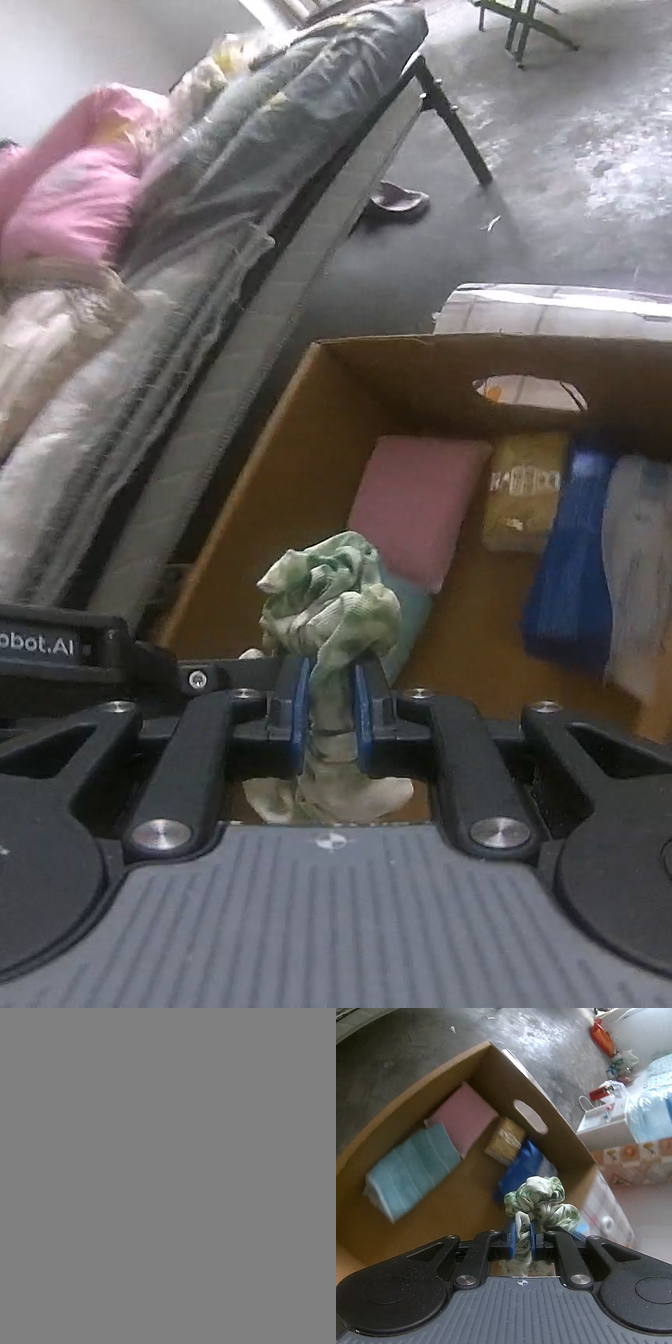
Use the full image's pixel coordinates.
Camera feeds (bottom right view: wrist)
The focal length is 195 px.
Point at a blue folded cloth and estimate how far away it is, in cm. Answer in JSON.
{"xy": [523, 1165], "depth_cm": 31.3}
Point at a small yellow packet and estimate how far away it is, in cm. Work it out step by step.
Location: (505, 1140)
Edges: (493, 1134), (519, 1149)
Apparent span = sqrt((519 - 493)^2 + (1149 - 1134)^2) = 30 px
Real span: about 5.3 cm
Distance from the camera = focal length * real span / apparent span = 195 * 5.3 / 30 = 34.5 cm
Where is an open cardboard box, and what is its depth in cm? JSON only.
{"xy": [556, 1121], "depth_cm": 30.1}
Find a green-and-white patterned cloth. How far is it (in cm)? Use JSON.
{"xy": [541, 1199], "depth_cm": 14.2}
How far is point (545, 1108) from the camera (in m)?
0.291
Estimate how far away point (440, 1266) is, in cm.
6.7
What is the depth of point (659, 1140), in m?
0.619
